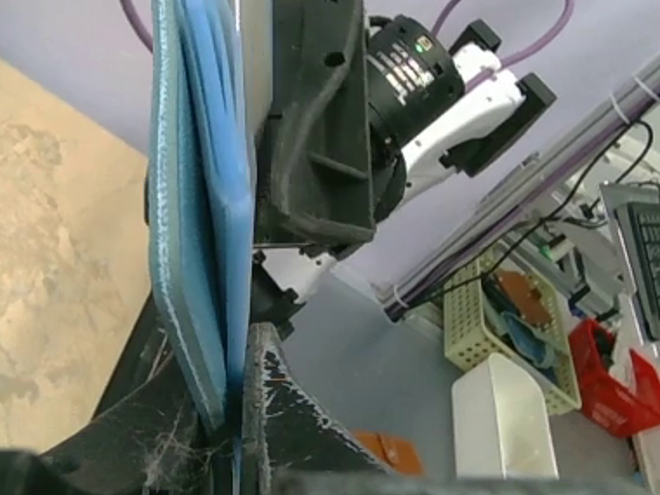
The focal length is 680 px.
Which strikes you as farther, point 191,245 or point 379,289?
point 379,289

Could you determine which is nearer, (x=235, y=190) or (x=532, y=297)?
(x=235, y=190)

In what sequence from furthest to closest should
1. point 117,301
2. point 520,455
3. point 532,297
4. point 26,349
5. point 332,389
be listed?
point 532,297 → point 520,455 → point 332,389 → point 117,301 → point 26,349

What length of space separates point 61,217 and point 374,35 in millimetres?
500

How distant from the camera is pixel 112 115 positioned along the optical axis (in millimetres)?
898

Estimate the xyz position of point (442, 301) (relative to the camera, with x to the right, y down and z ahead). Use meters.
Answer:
(0.178, 0.086, 1.112)

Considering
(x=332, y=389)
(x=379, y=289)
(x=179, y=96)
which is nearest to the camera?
(x=179, y=96)

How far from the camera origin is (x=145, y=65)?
0.850 m

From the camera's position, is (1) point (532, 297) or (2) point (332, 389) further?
(1) point (532, 297)

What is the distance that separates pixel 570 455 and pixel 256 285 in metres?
2.463

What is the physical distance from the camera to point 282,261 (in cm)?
63.4

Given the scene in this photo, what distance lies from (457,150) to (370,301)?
44.8cm

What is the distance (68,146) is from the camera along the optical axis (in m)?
0.802

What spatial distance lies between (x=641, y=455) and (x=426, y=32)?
3.228m

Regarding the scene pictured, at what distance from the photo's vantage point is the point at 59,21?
2.700 ft

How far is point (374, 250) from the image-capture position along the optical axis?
3.286 ft

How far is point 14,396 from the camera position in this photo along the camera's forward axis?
0.566 m

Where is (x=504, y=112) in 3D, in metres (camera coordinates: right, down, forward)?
(0.136, -0.107, 0.540)

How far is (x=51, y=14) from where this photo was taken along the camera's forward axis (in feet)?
2.683

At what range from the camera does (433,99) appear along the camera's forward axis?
346 mm

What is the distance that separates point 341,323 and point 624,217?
0.375 meters

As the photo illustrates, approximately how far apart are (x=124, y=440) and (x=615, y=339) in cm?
343.9

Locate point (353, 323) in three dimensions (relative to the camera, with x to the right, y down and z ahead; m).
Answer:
(0.031, 0.105, 0.944)
